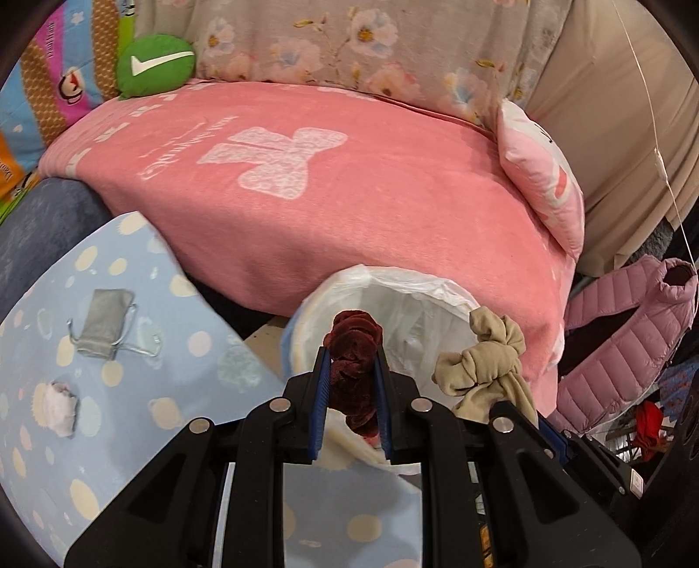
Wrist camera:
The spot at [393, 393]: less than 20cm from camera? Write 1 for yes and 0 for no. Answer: 1
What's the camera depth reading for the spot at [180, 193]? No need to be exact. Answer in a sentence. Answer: The depth is 35cm.
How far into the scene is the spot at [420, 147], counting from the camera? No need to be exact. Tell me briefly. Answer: 55cm, roughly.
